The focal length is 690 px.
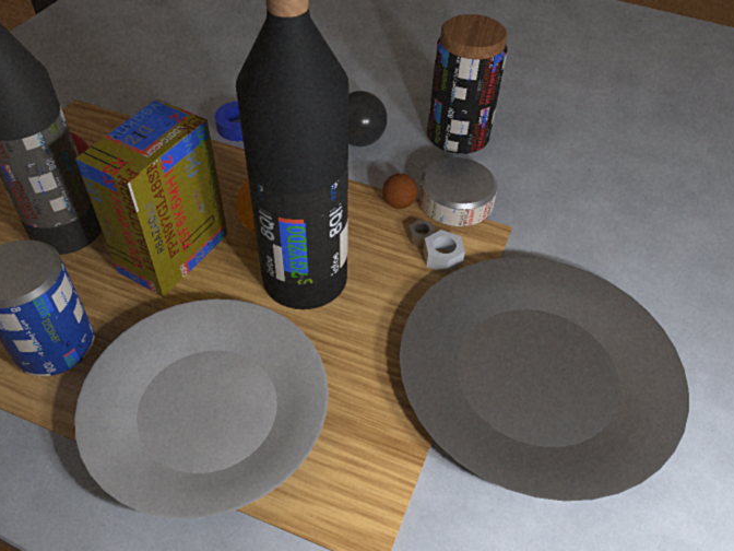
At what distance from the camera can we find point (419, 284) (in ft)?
2.334

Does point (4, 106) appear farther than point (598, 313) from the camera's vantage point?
No

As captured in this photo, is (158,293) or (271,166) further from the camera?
(158,293)

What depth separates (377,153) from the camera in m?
0.851

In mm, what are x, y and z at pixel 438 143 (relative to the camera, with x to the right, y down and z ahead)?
(88, -162, 847)

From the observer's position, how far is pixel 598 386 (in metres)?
0.633

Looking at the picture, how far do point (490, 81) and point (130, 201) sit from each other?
1.367 ft

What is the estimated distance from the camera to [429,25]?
1051mm

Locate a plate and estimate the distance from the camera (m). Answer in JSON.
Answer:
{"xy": [544, 378], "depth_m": 0.637}

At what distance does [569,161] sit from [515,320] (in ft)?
0.896

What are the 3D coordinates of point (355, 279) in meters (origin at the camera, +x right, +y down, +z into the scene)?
(-0.012, 0.004, 0.714)

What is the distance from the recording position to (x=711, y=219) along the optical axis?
790 mm

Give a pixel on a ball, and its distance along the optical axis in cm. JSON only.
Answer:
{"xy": [365, 118], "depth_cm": 80.9}

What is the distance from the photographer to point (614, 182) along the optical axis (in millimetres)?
828

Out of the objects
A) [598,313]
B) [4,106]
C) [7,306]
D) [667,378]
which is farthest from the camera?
[598,313]

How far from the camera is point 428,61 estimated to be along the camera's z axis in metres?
0.986

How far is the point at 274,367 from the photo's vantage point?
24.91 inches

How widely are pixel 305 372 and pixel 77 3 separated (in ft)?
2.564

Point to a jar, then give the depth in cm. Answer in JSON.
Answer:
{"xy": [466, 83], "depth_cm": 77.0}

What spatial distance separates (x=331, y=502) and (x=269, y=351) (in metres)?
0.153
